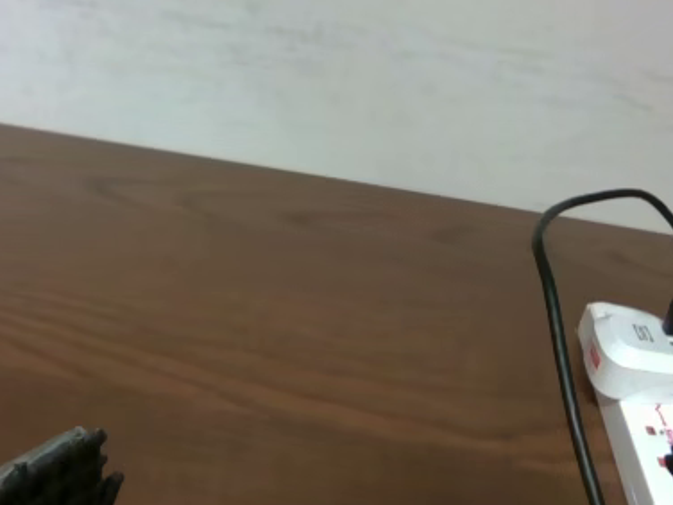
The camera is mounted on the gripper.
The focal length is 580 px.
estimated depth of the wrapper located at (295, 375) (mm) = No wrapper in this image
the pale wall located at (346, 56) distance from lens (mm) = 569
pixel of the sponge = Sponge not visible
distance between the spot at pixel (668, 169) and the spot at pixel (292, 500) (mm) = 500
